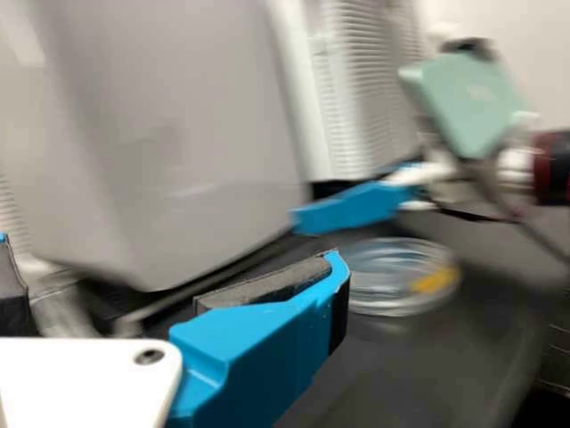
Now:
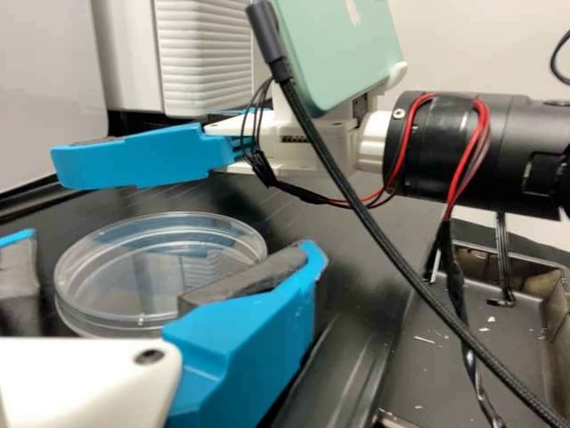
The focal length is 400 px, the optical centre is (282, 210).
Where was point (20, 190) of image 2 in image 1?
[256, 245]
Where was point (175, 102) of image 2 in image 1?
[346, 171]
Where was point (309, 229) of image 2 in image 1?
[472, 249]
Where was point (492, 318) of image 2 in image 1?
out of view
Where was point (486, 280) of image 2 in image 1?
out of view
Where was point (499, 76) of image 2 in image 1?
out of view
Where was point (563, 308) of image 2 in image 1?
out of view
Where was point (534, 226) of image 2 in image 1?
out of view
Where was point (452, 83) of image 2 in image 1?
out of view
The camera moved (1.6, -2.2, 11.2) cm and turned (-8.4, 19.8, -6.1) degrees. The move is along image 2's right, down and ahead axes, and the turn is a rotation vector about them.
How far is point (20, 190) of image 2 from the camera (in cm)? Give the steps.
Match in image 1: (256, 245)
Lens distortion: small
With the camera's turn undone = (256, 245) rotated by (8.4, -19.8, 6.1) degrees = (107, 175)
Disparity in x = 107 - 20 = 87 px
Pixels from centre = 107 - 282 = -175 px
Depth = (focal length · move right - pixels from centre · move ahead) / disparity = (400 · 1.6 - (-175) · 11.2) / 87 = (640 - (-1960)) / 87 = 2600 / 87 = 29.9 cm
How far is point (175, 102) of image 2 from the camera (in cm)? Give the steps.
Match in image 1: (346, 171)
Lens distortion: small
With the camera's turn undone = (346, 171) rotated by (8.4, -19.8, 6.1) degrees = (213, 110)
Disparity in x = 213 - 175 = 38 px
Pixels from centre = 213 - 282 = -69 px
Depth = (focal length · move right - pixels from centre · move ahead) / disparity = (400 · 1.6 - (-69) · 11.2) / 38 = (640 - (-772.8)) / 38 = 1412.8 / 38 = 37.2 cm
